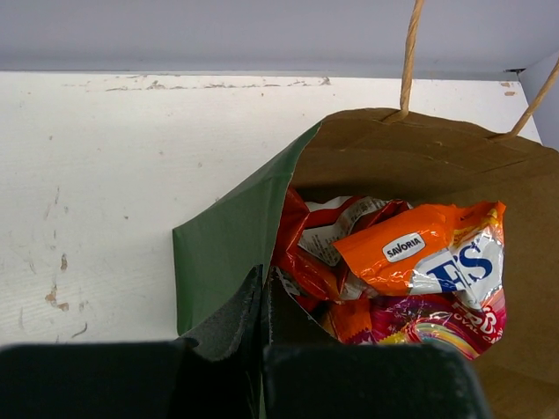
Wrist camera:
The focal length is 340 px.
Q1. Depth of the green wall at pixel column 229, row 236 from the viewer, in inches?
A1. 7.0

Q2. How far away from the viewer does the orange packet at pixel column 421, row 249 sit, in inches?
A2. 6.8

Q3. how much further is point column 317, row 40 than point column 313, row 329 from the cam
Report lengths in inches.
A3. 14.3

